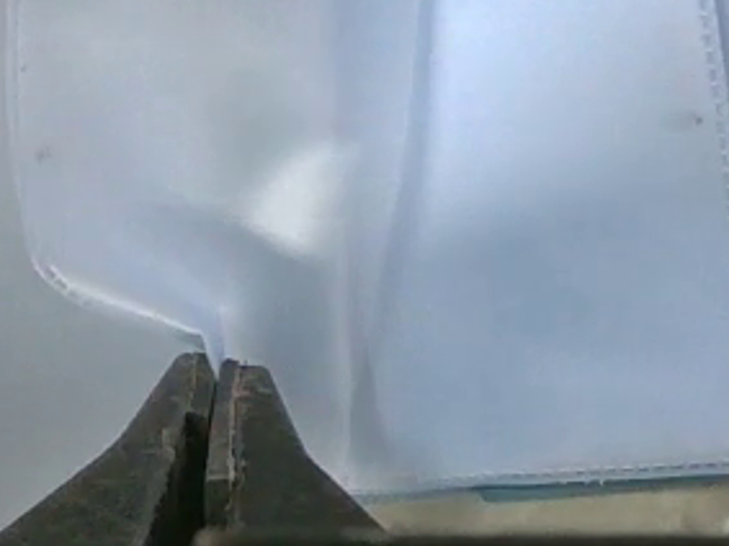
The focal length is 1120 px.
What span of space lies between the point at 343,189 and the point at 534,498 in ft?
0.172

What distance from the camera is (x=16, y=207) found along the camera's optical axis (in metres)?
0.166

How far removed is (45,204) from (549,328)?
7.4 cm

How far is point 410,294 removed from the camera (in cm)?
15.8

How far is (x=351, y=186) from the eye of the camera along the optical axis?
0.154 m

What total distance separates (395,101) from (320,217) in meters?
0.019

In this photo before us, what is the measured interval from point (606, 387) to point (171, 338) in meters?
0.063

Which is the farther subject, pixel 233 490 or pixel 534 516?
pixel 534 516

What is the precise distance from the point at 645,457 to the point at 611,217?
3.4cm

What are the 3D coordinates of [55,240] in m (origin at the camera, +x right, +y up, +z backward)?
(-0.045, 0.005, -0.160)

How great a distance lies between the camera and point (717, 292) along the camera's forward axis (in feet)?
0.498

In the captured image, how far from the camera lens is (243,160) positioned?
15.4cm

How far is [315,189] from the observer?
15.4 centimetres

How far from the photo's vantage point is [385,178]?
6.07 inches

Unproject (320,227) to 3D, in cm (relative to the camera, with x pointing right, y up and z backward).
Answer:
(-0.6, 0.6, -15.5)

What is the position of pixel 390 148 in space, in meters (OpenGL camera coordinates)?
(0.003, 0.017, -0.153)

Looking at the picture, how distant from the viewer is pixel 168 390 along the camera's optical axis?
0.130 metres

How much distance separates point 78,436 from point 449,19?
0.086 meters

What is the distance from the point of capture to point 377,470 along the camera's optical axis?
164 mm
